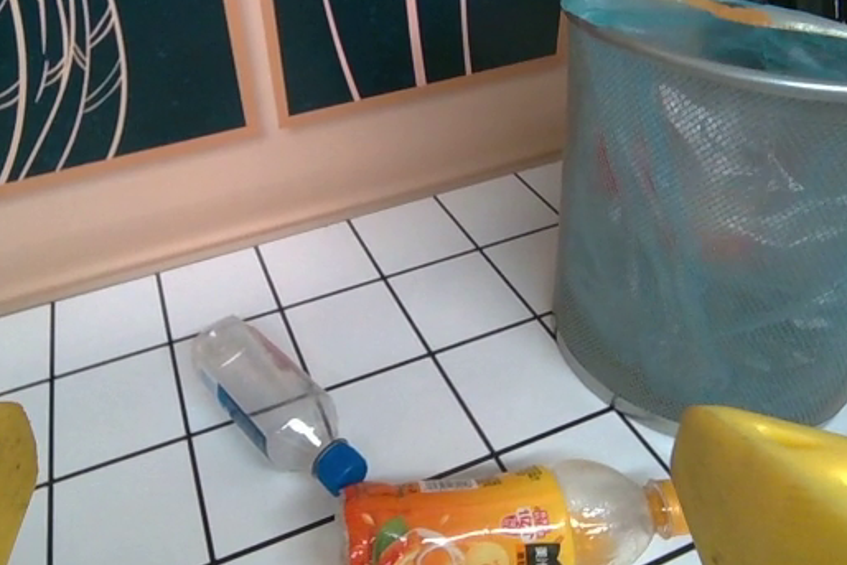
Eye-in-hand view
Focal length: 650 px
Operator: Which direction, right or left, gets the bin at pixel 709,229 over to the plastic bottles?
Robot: left
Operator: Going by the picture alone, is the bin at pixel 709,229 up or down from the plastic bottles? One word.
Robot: up
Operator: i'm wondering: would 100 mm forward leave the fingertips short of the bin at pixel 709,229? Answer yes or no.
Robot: yes
